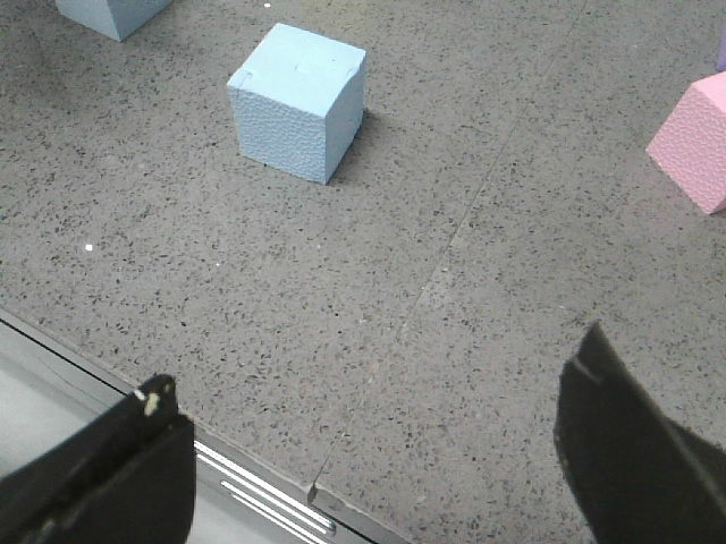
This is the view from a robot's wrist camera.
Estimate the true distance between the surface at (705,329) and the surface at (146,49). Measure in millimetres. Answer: about 408 mm
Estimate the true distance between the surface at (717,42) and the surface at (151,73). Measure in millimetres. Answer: about 440 mm
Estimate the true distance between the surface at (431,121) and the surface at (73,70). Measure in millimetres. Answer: about 252 mm
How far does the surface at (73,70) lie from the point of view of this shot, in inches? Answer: about 15.5 in
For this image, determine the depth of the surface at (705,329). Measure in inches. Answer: about 12.4 in
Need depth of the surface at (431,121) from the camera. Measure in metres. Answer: about 0.387 m
